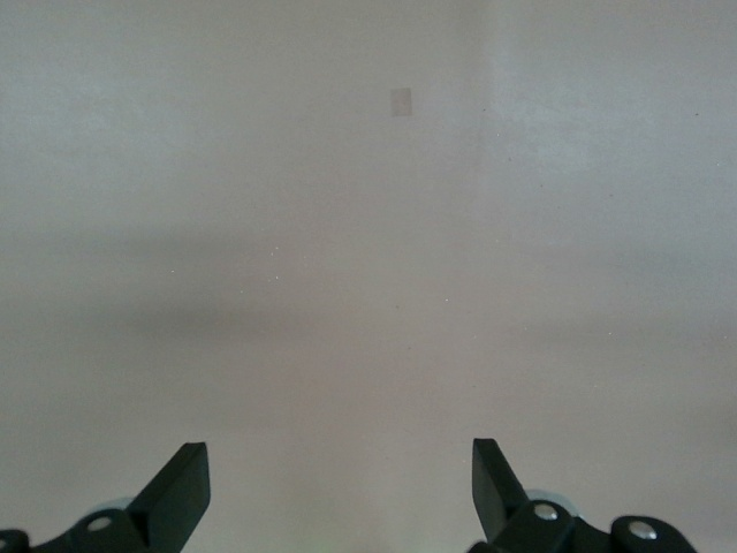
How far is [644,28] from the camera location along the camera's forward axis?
491mm

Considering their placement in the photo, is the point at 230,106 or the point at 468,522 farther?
the point at 468,522

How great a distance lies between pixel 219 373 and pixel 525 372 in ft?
1.321

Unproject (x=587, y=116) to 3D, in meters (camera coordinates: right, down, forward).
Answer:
(0.250, -0.190, 0.512)

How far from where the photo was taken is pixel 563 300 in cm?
56.6

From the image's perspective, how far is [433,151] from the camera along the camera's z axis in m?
0.517

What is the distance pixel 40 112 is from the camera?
49.7 centimetres

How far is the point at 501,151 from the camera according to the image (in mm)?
519

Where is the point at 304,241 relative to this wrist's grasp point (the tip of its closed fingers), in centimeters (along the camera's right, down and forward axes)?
(-7.1, -11.1, 37.6)

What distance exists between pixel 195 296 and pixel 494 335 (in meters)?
0.382

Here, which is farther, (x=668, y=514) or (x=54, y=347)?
(x=668, y=514)

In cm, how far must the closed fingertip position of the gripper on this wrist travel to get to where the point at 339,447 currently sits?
47.8

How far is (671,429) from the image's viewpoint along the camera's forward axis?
0.616m

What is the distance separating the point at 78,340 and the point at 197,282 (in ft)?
0.573

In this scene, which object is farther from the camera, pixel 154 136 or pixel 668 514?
pixel 668 514

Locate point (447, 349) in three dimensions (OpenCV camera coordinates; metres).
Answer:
(0.098, 0.088, 0.579)

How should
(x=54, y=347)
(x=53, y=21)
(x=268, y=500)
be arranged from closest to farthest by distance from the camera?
(x=53, y=21) → (x=54, y=347) → (x=268, y=500)

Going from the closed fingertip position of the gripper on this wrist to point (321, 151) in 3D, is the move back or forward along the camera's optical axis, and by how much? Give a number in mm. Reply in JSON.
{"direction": "forward", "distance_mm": 350}

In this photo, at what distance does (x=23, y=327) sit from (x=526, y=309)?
0.636 meters

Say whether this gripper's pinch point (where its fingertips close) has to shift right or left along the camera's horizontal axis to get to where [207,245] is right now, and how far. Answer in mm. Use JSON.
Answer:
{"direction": "left", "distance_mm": 188}

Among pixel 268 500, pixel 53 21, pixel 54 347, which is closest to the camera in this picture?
pixel 53 21

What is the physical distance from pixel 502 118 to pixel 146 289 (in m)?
0.474

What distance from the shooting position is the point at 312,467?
0.618 m

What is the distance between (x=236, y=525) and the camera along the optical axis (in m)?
0.639

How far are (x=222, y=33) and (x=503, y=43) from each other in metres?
0.308

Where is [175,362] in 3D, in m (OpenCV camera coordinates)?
(-0.254, 0.104, 0.574)

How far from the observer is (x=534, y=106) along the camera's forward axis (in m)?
0.508
